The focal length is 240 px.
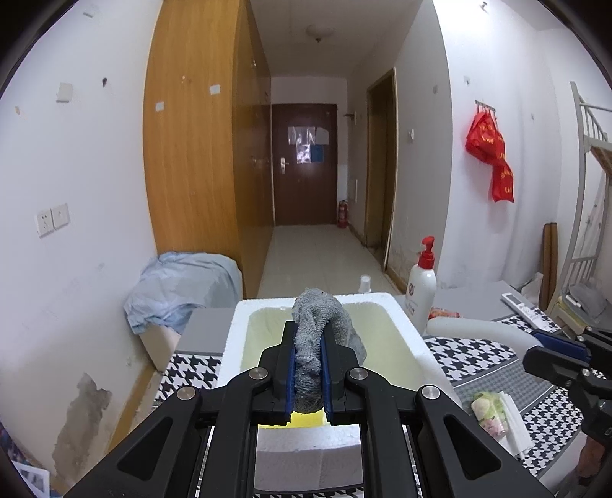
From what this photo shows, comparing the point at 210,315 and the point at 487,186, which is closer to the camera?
the point at 210,315

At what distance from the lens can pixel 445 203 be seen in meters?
1.258

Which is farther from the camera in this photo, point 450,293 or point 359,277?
point 359,277

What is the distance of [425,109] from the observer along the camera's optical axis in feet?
4.074

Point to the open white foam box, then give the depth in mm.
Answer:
[235, 344], 195 mm

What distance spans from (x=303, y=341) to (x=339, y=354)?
20 millimetres

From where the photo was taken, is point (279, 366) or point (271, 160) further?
point (271, 160)

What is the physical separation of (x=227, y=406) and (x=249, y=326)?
168mm

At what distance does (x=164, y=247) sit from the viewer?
1323mm

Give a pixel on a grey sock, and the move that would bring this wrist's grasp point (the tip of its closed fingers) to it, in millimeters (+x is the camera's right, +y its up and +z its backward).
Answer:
[319,325], offset (6, 6, 19)

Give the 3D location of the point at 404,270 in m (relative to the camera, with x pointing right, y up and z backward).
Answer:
(0.833, -0.033, -1.915)

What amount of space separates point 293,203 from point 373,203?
1.494 metres

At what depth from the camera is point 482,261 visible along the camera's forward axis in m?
1.398

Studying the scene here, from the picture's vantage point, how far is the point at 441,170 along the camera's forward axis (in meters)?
1.233

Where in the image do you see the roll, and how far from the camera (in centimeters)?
[477, 329], 11.9 centimeters

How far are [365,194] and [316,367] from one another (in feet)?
9.733

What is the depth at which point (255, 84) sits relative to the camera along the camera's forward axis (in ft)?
5.424

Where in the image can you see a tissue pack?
(496, 415)

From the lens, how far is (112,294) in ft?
2.787

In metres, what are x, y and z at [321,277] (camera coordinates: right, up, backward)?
(0.137, -0.103, -2.256)

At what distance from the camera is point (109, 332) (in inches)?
31.22
